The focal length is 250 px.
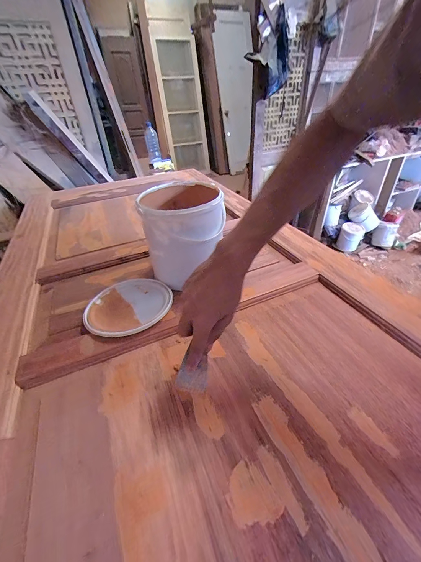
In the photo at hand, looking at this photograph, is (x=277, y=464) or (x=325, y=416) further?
(x=325, y=416)

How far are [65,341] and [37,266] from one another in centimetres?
32.9

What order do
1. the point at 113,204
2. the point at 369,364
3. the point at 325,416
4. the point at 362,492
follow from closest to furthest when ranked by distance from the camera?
the point at 362,492, the point at 325,416, the point at 369,364, the point at 113,204

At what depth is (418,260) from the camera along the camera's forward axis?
2112mm

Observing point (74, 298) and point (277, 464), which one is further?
point (74, 298)

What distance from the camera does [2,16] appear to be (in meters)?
1.275

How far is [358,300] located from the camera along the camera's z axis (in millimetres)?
509

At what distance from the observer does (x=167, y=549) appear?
0.827 ft

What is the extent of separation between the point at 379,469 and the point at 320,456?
65 mm

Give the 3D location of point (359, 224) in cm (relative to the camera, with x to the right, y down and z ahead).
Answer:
(137.9, -52.3, 233.4)

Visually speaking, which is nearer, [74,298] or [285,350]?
[285,350]

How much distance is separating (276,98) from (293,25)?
17.46 inches

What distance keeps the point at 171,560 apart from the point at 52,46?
2.195 m

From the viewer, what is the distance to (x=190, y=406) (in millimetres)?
355

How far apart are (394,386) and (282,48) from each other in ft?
7.986

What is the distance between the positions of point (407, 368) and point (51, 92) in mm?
2045

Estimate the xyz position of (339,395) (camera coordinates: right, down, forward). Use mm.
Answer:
(185, 163, 361)

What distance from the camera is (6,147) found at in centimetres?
137.2

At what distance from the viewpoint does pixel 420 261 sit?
82.80 inches

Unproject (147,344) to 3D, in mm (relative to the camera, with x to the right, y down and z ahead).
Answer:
(-116, 116, 462)

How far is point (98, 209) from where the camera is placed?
1011 millimetres

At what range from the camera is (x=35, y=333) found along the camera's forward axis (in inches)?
19.54

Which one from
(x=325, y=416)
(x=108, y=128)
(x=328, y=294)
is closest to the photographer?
(x=325, y=416)
